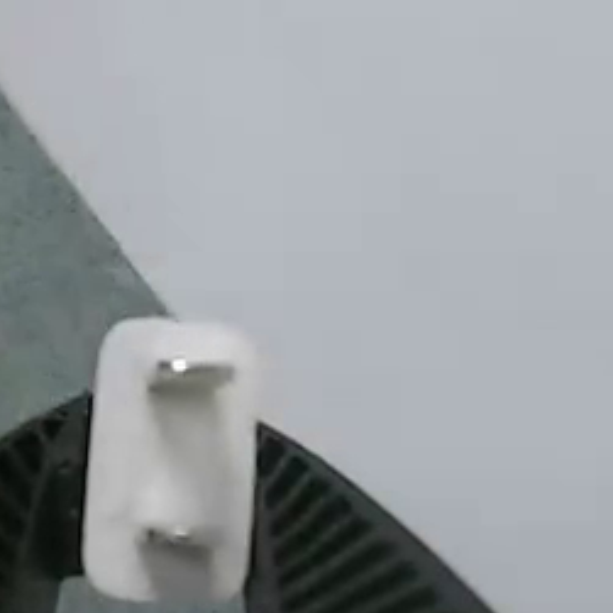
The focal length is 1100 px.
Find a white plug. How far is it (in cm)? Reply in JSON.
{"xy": [172, 404], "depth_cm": 12.1}
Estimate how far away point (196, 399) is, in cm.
12.2
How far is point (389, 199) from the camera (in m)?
0.51
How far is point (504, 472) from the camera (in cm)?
48.1
